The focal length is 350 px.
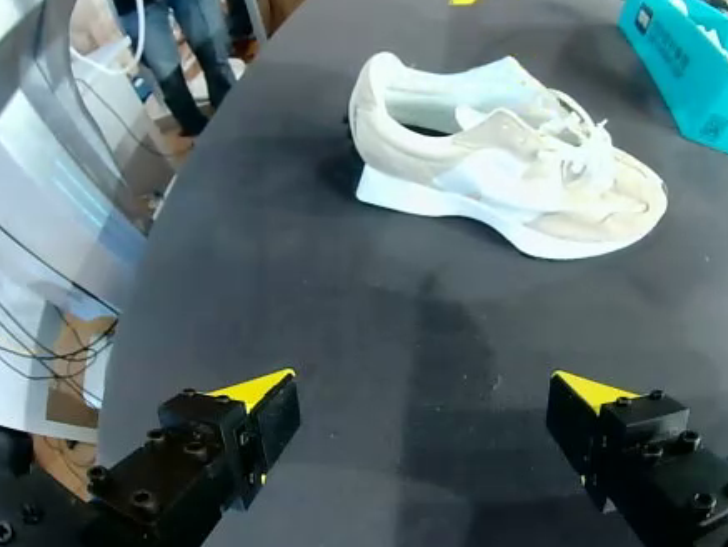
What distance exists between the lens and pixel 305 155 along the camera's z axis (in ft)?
1.143

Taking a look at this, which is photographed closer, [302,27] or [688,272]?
[688,272]

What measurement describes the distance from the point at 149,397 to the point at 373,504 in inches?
8.45

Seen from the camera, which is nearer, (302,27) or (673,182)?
(673,182)

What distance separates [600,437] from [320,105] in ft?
1.352

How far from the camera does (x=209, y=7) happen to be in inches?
35.16

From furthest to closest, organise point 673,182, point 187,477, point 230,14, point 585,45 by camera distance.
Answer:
1. point 230,14
2. point 585,45
3. point 673,182
4. point 187,477

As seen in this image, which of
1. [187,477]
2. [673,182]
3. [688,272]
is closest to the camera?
[187,477]

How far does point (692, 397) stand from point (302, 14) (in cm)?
78.8

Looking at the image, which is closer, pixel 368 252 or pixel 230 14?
pixel 368 252

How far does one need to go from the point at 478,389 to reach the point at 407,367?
55mm

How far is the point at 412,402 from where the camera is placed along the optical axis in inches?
9.44

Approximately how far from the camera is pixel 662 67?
32.2cm

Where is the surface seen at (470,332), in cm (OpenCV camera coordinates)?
(8.0, 4.6, 25.4)

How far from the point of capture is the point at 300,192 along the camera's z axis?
1.079 feet

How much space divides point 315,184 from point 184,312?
0.576 ft

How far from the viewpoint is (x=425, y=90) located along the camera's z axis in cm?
26.0

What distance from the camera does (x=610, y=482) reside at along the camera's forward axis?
0.056 meters

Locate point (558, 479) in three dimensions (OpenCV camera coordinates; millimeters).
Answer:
(135, 157, 197)

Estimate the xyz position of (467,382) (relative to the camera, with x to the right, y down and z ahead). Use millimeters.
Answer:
(73, 81, 240)

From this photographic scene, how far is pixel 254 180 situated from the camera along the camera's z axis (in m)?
0.344

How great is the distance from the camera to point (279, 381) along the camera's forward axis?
10.4 cm

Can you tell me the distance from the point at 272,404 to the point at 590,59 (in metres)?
0.595
